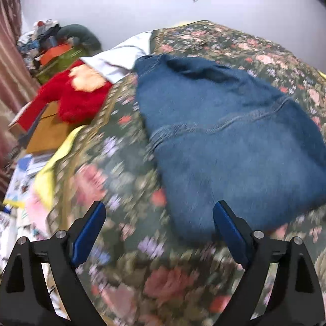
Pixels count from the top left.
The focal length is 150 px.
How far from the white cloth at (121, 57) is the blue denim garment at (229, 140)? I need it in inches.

19.4 in

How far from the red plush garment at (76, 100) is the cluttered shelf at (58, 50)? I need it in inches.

42.4 in

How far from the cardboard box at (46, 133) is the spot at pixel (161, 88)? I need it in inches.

17.0 in

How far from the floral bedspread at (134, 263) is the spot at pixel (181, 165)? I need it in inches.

5.0 in

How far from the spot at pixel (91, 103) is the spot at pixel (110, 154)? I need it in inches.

9.8 in

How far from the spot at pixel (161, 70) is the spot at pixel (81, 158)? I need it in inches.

7.0 in

